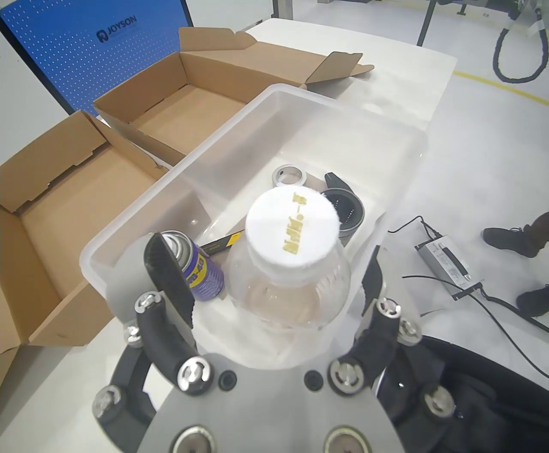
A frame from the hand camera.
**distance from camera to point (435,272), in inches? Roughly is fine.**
36

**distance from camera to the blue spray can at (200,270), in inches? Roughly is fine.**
7

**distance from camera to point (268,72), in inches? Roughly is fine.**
14

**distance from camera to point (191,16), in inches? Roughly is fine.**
77

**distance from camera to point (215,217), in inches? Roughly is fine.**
11

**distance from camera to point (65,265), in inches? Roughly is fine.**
11

